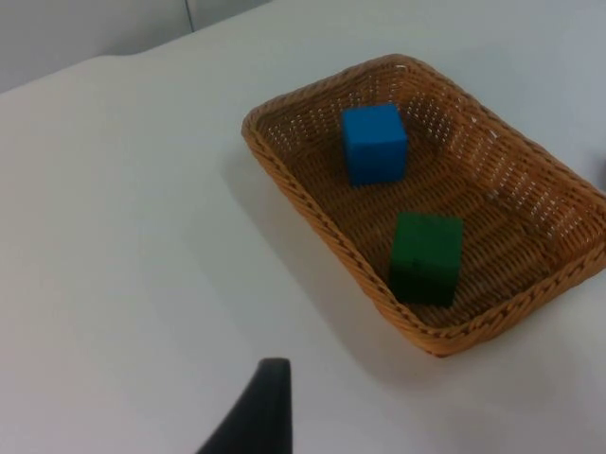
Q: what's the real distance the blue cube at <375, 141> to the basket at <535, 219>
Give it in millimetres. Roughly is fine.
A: About 148 mm apart.
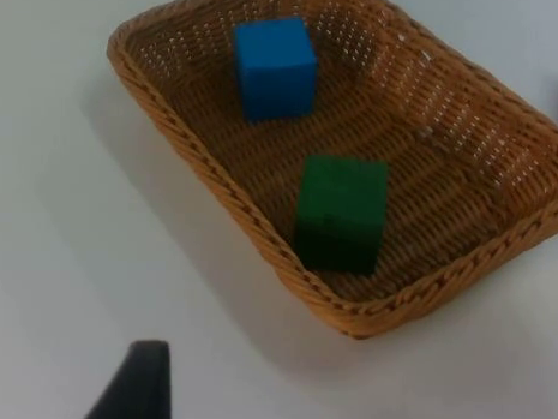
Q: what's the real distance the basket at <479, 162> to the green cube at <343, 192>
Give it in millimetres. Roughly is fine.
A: About 120 mm apart.
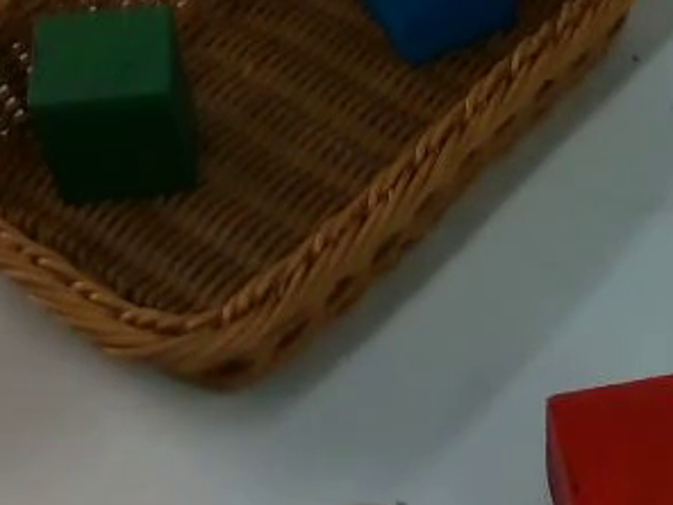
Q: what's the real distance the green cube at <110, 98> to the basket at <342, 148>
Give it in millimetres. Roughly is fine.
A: About 91 mm apart.
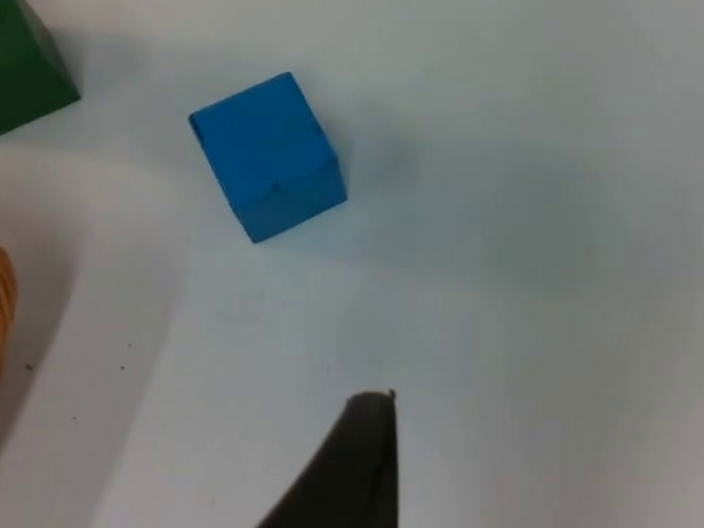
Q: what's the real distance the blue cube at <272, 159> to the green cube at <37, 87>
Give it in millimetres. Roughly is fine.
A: About 124 mm apart.
